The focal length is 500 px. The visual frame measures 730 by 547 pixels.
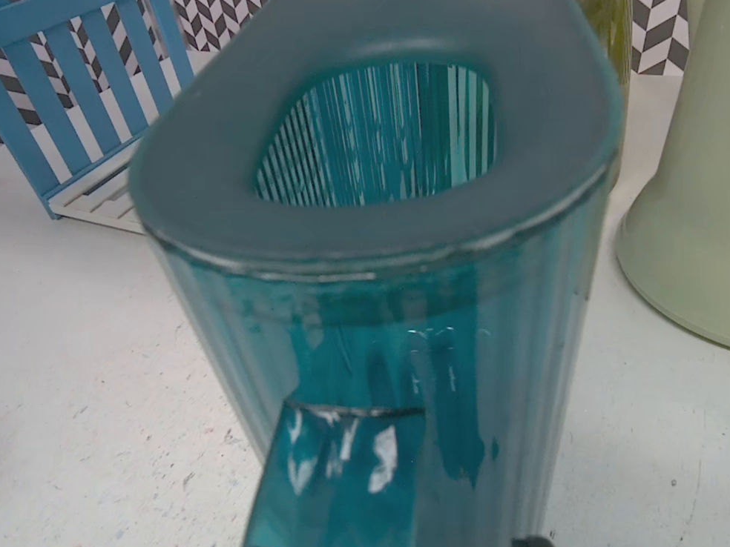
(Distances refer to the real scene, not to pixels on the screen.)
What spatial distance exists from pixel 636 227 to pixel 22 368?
370 millimetres

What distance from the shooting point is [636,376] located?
25.2 centimetres

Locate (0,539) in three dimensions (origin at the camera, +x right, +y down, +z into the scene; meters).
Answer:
(-0.163, 0.111, 0.219)

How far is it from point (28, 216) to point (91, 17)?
6.64 inches

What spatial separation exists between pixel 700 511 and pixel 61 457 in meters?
0.29

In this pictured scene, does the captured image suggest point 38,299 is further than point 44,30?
No

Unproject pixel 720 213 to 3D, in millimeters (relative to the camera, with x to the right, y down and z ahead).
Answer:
(163, -26, 233)

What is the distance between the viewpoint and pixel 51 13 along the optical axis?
388 mm

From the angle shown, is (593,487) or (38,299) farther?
(38,299)

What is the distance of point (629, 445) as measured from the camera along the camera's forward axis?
22.8 cm

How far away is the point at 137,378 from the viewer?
279mm

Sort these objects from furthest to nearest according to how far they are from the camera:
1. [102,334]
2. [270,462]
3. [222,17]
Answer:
[222,17], [102,334], [270,462]

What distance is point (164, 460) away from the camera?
0.24 meters

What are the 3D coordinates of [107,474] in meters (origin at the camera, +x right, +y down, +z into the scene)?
(-0.125, 0.091, 0.238)

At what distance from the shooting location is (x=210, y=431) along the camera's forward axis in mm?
251

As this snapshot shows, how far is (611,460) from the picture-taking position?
0.734 feet

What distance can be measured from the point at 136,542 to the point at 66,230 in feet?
0.90

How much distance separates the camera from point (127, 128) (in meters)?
0.50

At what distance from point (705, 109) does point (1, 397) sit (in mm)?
388

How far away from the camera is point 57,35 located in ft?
1.29

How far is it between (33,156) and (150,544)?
1.050 feet

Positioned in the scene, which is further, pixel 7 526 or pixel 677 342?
pixel 677 342

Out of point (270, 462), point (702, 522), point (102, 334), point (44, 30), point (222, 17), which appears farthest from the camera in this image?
point (222, 17)
